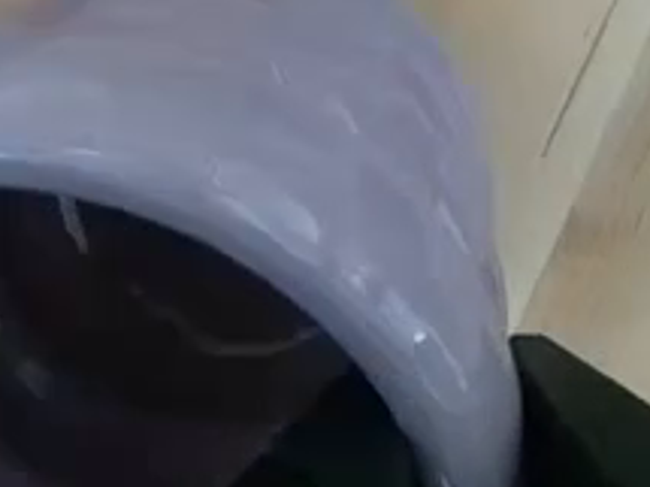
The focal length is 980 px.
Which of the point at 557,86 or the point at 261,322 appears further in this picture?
the point at 557,86

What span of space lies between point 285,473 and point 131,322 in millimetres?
83

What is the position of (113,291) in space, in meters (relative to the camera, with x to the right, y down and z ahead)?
(-0.032, 0.007, 0.151)

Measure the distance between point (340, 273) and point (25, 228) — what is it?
8.3cm

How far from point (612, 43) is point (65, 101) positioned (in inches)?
6.06

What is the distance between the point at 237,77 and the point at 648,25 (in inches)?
5.58

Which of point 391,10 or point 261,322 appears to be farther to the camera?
point 391,10

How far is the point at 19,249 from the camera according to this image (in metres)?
0.143

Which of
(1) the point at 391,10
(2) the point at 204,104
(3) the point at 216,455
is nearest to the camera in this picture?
(2) the point at 204,104

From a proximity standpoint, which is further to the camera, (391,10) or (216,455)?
(391,10)

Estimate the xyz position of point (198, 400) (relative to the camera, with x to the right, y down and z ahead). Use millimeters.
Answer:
(-18, 23, 144)

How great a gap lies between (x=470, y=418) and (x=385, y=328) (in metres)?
0.012

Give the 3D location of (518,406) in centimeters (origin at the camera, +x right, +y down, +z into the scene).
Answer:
(1.8, 1.5, 9.1)

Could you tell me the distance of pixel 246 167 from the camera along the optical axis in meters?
0.077

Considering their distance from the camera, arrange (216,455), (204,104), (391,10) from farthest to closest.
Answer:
(391,10)
(216,455)
(204,104)

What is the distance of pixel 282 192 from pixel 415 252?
0.60 inches

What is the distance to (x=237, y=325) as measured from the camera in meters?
0.154

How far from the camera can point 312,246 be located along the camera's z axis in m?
0.074

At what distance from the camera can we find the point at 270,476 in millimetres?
72

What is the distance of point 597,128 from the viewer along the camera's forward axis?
8.27 inches

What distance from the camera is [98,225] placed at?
0.151 metres

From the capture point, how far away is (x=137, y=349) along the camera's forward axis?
0.486 feet

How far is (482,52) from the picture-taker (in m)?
0.197
